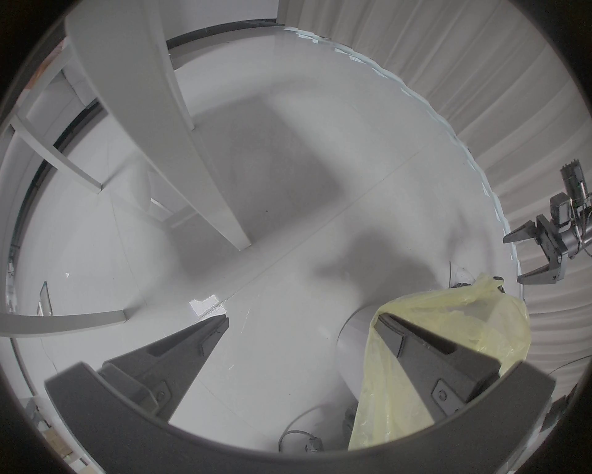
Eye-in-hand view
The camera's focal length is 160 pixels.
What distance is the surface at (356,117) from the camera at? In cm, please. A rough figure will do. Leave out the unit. 44
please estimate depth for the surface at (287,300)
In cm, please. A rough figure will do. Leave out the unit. 28
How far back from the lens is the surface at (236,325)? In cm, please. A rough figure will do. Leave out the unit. 26
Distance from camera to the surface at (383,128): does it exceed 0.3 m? yep
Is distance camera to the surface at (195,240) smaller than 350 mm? yep
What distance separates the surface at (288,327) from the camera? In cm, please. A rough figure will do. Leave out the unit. 27
